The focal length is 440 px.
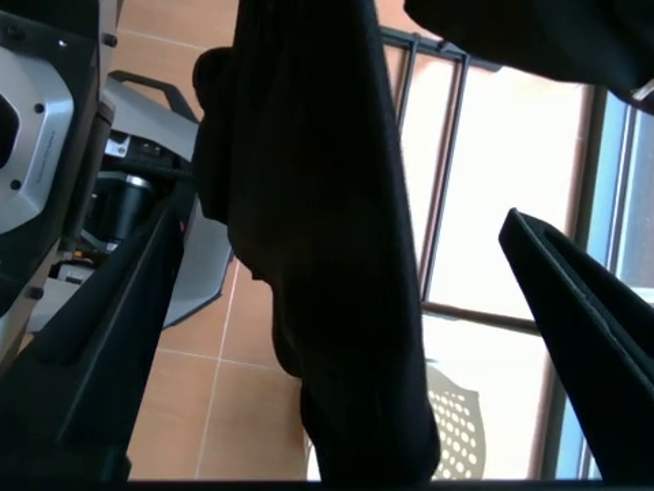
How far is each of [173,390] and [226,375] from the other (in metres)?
0.141

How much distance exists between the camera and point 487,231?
1219mm

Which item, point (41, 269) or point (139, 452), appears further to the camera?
point (139, 452)

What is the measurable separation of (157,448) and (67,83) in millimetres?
1033

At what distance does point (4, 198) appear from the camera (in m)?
0.312

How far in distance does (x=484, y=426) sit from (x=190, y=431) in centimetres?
77.3

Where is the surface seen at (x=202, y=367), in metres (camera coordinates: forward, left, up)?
(1.128, 0.327, -0.317)

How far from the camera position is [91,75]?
34.8 centimetres

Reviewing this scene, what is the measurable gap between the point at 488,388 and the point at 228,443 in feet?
2.317

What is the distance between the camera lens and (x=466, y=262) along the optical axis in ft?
3.977

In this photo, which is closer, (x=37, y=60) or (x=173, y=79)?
(x=37, y=60)

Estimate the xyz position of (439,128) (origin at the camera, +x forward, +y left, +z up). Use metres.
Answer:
(1.222, -0.306, 0.321)

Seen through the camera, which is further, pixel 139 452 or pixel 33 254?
pixel 139 452

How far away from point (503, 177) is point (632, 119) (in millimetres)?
404

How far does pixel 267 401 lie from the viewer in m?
1.142

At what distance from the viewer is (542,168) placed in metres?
1.244

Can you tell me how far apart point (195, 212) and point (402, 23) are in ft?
2.639

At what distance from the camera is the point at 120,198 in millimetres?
922

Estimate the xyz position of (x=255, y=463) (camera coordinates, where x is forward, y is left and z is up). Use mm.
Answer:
(1130, 189, -566)

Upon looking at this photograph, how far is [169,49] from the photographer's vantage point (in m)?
1.147

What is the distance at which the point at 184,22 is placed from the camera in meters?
1.154
